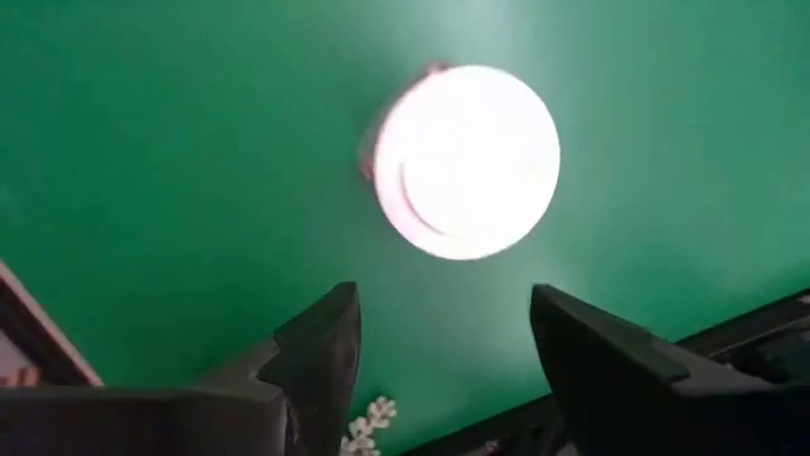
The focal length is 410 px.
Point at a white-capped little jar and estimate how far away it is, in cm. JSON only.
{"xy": [468, 161], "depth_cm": 10.7}
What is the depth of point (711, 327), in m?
0.246
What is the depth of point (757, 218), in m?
0.227
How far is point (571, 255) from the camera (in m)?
0.228
